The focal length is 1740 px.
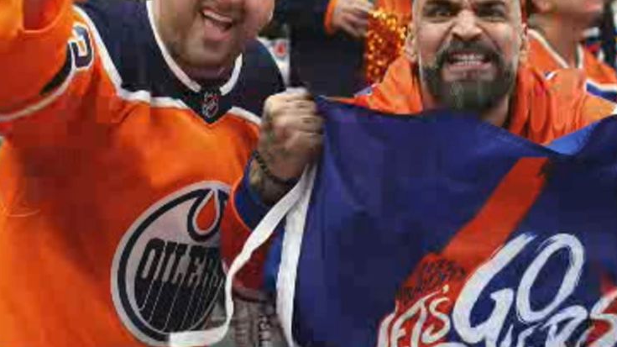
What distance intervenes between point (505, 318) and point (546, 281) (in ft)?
0.32

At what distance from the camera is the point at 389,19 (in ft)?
16.3

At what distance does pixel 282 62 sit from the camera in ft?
19.5

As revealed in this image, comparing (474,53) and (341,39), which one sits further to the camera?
(341,39)

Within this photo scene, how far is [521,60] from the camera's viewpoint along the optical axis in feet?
10.6

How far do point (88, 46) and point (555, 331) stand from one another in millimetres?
948

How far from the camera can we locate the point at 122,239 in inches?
126

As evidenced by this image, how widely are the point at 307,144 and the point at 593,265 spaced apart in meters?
0.54

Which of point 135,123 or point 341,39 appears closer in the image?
point 135,123

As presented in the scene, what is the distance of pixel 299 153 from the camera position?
297cm

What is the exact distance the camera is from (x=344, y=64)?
5.43 metres

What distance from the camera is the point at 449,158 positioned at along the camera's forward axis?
117 inches

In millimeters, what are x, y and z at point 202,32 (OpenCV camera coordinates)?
(-194, -258, 3183)

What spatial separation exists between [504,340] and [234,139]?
2.25 feet

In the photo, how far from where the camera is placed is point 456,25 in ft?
10.2

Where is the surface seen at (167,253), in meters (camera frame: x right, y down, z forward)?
(-0.26, 0.15, 3.26)

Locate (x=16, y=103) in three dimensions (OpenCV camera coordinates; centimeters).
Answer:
(-48, -11, 283)

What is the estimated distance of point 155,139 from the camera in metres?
3.18

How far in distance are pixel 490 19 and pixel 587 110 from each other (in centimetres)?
27

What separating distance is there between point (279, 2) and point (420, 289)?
2.48 metres
